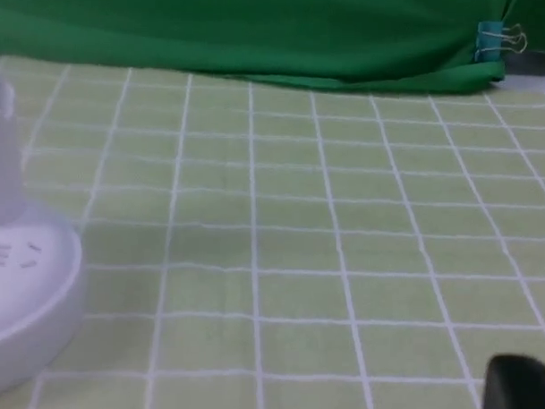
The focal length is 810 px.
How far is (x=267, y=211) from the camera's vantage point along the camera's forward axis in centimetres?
47.7

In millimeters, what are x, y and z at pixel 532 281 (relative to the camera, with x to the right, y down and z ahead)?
(141, 42, 439)

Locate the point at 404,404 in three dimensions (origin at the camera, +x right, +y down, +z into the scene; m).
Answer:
(0.058, 0.087, 0.354)

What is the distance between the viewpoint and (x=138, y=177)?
498mm

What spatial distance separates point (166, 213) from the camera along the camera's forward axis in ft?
1.529

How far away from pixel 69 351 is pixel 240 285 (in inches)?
3.65

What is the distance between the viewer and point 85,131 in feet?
1.773

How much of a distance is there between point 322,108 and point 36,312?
0.311 meters

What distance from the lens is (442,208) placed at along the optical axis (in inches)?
19.56

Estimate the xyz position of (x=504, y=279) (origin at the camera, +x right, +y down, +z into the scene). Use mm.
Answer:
(126, 41, 439)

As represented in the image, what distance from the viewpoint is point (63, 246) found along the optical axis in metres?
0.384

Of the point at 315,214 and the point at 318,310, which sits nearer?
the point at 318,310

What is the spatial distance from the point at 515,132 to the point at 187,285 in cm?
30.3

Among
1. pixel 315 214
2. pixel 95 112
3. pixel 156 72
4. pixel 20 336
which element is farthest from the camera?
pixel 156 72

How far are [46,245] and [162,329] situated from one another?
0.219 ft

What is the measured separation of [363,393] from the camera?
35.8cm

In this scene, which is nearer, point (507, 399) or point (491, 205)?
point (507, 399)

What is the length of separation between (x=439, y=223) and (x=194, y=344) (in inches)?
7.06

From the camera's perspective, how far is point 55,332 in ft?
1.176

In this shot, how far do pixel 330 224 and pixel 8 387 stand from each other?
0.203 meters

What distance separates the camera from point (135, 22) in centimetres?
62.6

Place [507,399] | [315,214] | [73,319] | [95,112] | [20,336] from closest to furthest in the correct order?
[507,399] < [20,336] < [73,319] < [315,214] < [95,112]

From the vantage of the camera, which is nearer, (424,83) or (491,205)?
(491,205)
